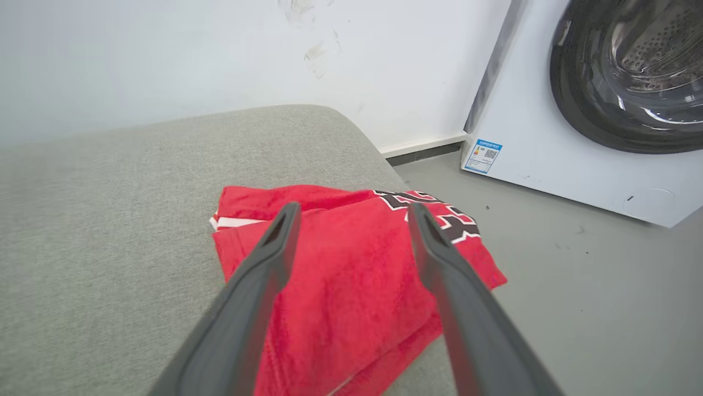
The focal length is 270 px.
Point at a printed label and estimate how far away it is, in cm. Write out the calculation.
Location: (484, 153)
Edge pixels: (476, 171), (490, 142)
Apparent span = sqrt((490 - 476)**2 + (171 - 142)**2) = 32 px
Actual span ~ 10.4 cm
Depth = focal length * actual span / apparent span = 270 * 10.4 / 32 = 87.8 cm
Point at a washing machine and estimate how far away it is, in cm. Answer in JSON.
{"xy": [584, 124], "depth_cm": 66.1}
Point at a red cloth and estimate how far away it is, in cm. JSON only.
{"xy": [355, 323], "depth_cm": 15.8}
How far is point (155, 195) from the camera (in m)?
0.249
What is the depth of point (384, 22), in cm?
57.9
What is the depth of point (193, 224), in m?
0.229
